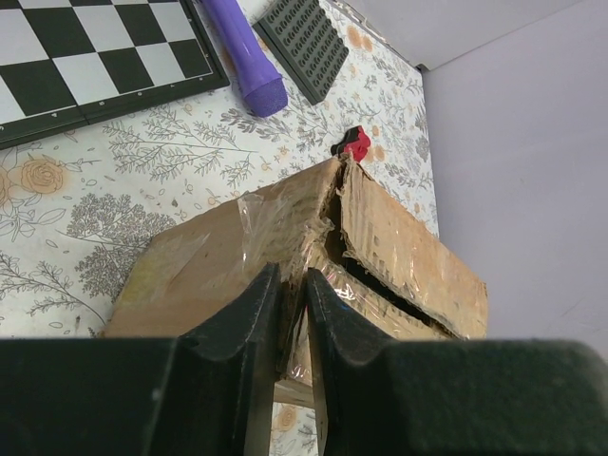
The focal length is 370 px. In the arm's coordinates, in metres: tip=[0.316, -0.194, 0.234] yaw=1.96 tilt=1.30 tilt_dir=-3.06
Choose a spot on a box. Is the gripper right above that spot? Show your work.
Box: at (326, 218)
Spot straight below the gripper: (218, 287)
Error right in the picture ≈ 0.015 m
Error up in the picture ≈ 0.026 m
Picture right, in the arm's axes = (cos(yaw), sin(yaw)) = (cos(1.96), sin(1.96)) = (-0.379, 0.925)
Picture up, in the arm's axes = (-sin(yaw), cos(yaw)) = (-0.925, -0.379)
Move = error right · picture right + error up · picture up = 0.015 · (-0.379, 0.925) + 0.026 · (-0.925, -0.379) = (-0.030, 0.004) m
New position = tip + move = (0.316, -0.194) + (-0.030, 0.004) = (0.286, -0.190) m
Length of the move = √((-0.030)² + 0.004²) = 0.030 m
Lined up (within 0.02 m)? 0.030 ≥ 0.02, so no
